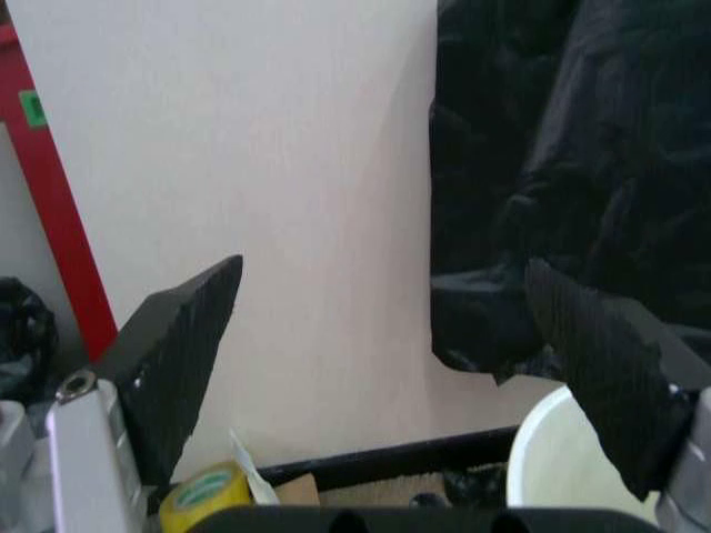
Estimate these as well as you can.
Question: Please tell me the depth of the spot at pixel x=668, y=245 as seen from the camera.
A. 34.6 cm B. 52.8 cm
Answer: A. 34.6 cm

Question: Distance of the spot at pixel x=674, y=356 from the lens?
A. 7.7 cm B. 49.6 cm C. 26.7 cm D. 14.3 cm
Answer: A. 7.7 cm

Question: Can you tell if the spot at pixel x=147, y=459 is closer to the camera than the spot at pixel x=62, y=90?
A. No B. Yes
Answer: B. Yes

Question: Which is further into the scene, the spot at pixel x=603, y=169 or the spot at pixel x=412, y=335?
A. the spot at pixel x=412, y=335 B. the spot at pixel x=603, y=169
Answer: A. the spot at pixel x=412, y=335

